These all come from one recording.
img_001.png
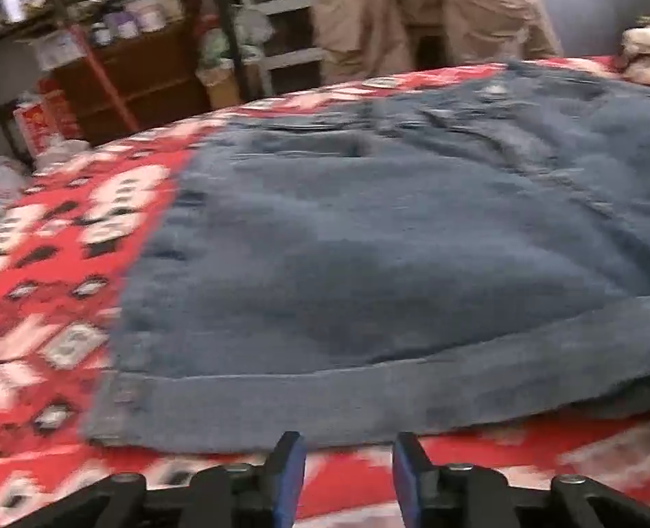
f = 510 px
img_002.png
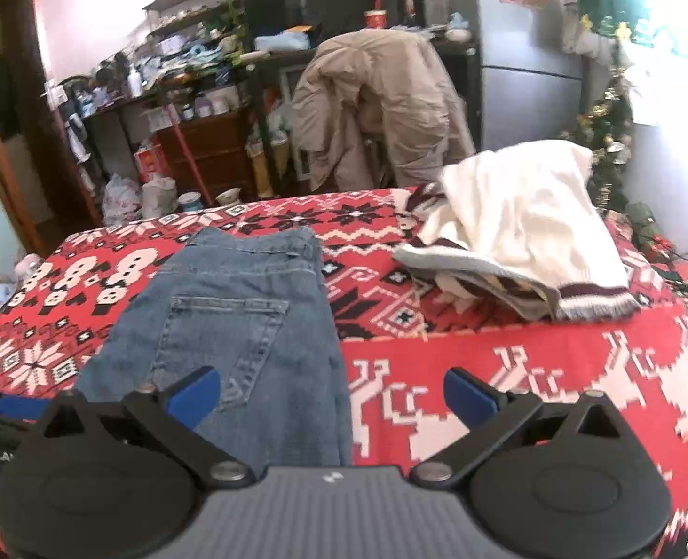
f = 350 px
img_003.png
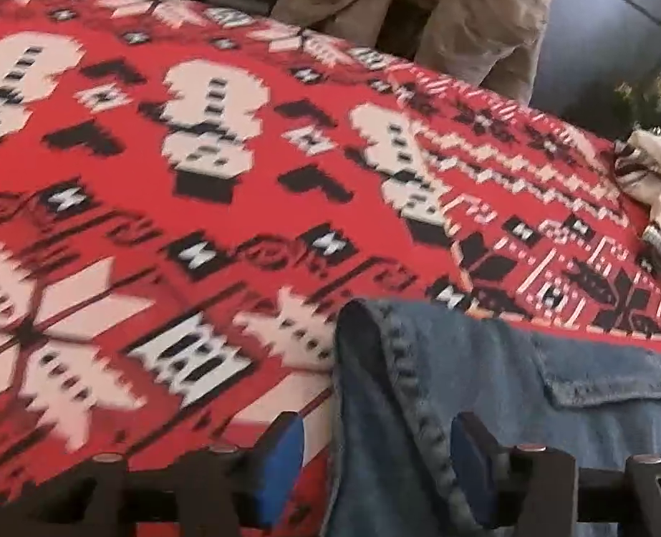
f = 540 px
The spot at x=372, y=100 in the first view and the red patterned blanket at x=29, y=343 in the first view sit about 32.2 centimeters from each other.
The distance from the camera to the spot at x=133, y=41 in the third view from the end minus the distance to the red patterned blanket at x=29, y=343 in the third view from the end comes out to 122.9 centimeters.
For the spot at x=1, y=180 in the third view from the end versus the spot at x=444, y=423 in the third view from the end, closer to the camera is the spot at x=444, y=423 in the third view from the end.
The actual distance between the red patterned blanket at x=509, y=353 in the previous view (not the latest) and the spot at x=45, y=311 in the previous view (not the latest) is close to 57.6 centimeters.
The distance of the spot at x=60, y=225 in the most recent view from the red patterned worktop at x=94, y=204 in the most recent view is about 2.1 centimeters.
